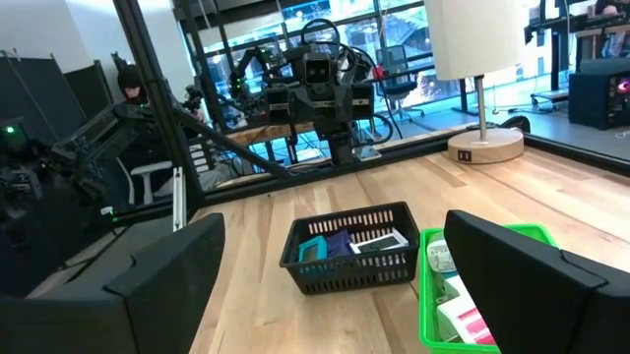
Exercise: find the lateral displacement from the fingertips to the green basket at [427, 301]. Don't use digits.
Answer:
Right by eight centimetres
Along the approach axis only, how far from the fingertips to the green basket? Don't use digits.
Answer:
Eleven centimetres
